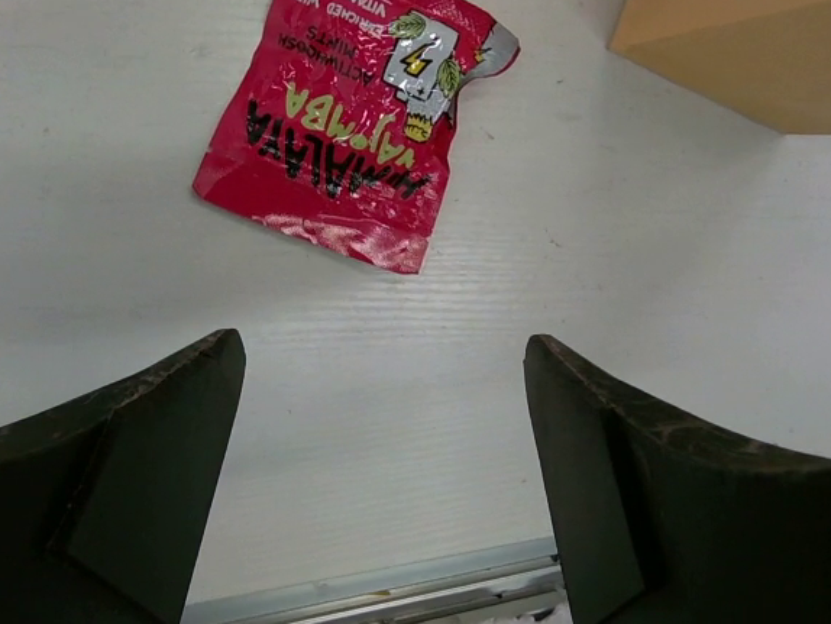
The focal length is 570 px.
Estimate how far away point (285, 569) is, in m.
0.25
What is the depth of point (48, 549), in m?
0.07
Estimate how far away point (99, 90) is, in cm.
18.8
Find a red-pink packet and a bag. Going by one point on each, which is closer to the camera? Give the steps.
Red-pink packet: at (348, 103), depth ≈ 20.2 cm
Bag: at (759, 16), depth ≈ 16.8 cm
Compare the depths: 16.8 < 20.2
Closer: bag
